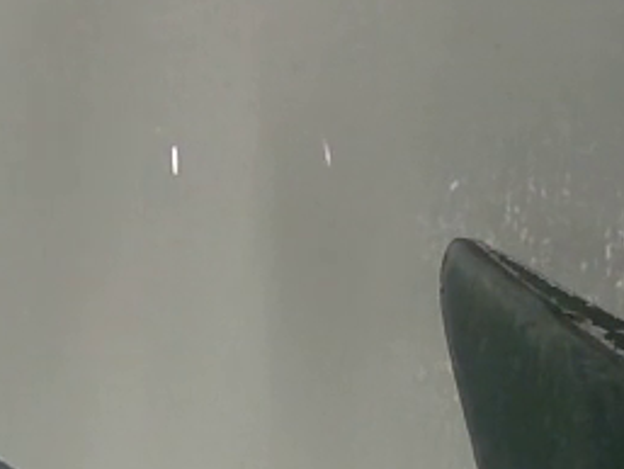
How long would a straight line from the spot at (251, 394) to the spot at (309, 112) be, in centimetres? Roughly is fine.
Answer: About 7 cm
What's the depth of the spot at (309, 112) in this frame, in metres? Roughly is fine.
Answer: About 0.23 m
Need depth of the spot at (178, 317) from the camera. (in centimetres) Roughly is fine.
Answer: About 27 cm
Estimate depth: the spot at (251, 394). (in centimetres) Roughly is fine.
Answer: About 25 cm
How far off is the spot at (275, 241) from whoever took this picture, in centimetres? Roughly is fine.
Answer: About 24 cm
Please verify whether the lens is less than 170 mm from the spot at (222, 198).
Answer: No
